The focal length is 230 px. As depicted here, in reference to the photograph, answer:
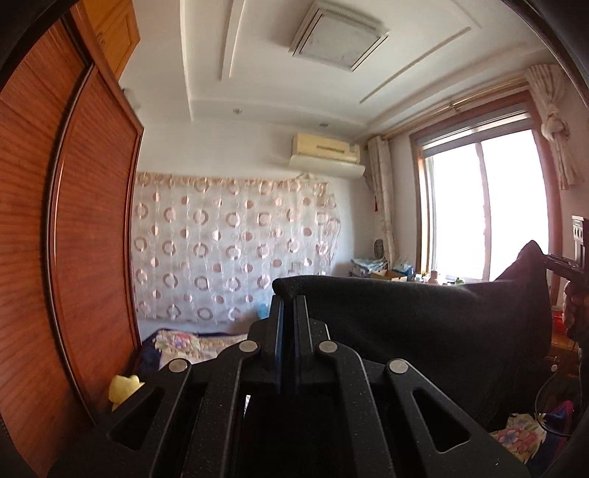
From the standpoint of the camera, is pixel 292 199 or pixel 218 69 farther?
pixel 292 199

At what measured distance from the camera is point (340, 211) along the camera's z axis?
2.565m

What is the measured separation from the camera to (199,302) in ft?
6.879

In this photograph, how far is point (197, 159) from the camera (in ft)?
6.765

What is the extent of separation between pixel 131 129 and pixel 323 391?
1407 millimetres

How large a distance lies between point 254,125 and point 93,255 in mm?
2126

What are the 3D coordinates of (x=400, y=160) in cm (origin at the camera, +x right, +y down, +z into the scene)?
(125.2, -98.0, 220.7)

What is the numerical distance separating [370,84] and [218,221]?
192.9cm

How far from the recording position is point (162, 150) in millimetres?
1942

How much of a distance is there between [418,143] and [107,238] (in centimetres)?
270.5

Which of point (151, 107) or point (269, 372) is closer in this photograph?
point (269, 372)

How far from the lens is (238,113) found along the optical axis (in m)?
2.055

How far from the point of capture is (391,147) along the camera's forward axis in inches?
90.73

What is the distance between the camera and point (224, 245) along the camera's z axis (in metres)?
2.164

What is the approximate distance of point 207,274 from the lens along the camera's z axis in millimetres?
2121

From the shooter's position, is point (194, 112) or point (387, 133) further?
point (387, 133)

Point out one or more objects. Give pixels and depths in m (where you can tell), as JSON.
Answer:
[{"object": "floral cover", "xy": [191, 344], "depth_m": 1.299}, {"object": "window", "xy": [486, 206]}, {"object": "black cloth", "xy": [423, 324]}, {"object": "tall wooden wardrobe", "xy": [66, 228]}]

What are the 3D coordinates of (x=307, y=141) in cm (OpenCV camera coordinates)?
(20.1, -113.9, 225.0)
